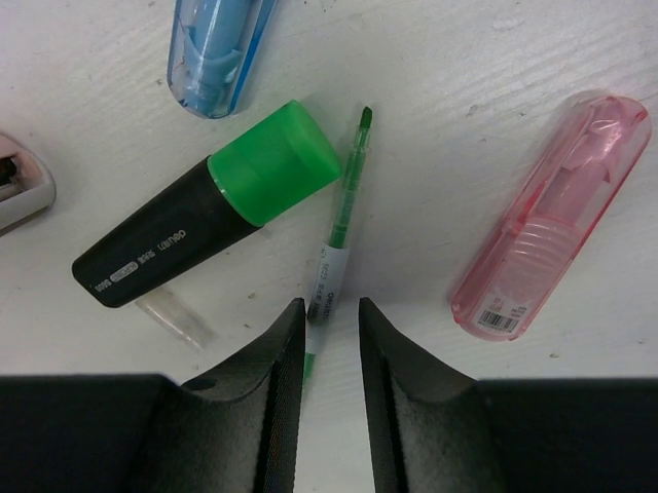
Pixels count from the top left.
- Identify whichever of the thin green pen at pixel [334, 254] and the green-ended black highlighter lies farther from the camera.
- the thin green pen
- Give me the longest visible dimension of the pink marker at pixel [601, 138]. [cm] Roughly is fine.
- 8 centimeters
